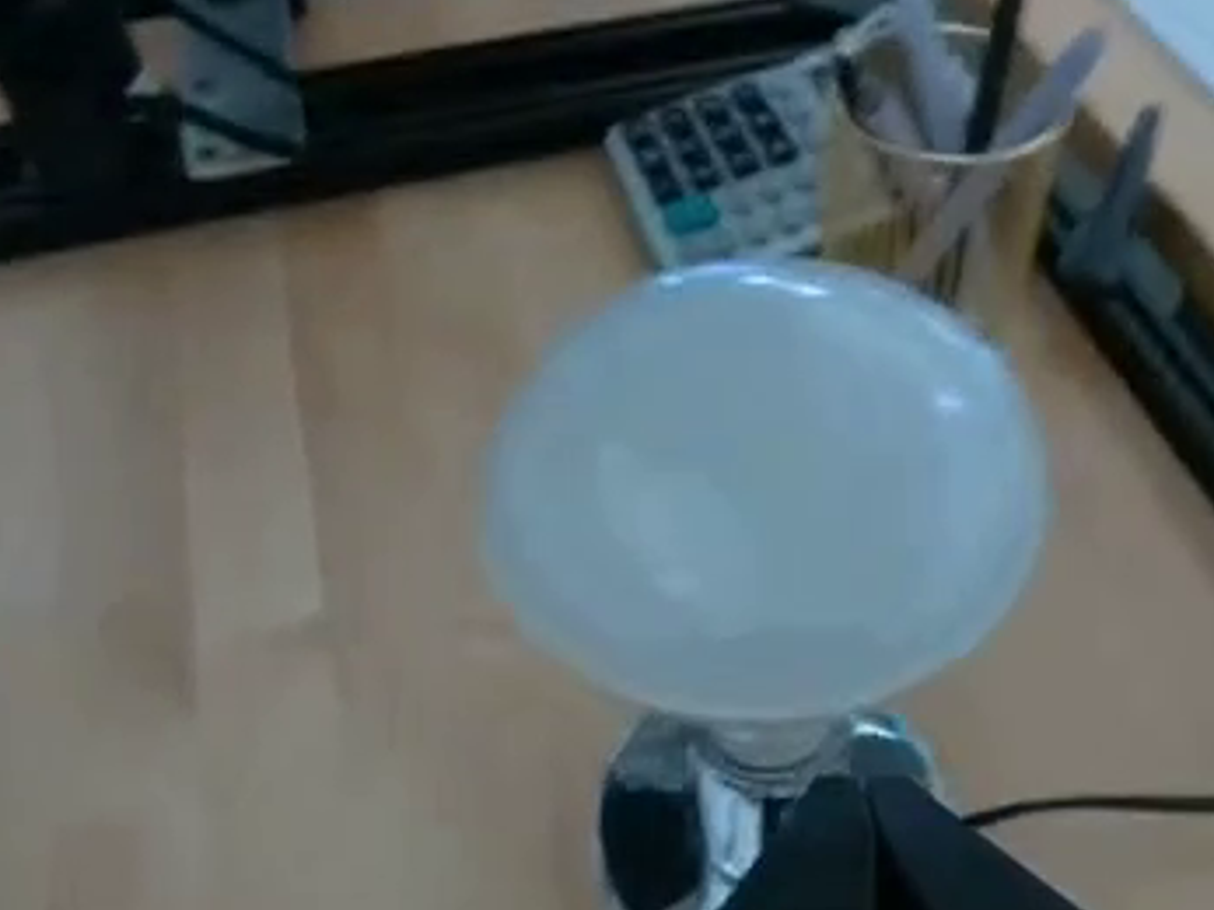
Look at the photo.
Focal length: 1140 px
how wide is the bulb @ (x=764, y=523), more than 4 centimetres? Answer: Yes
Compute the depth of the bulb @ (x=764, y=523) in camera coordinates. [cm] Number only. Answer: 18.6
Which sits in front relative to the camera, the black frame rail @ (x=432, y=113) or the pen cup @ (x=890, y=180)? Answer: pen cup
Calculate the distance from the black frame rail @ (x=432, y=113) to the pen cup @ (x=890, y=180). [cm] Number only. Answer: 24.5
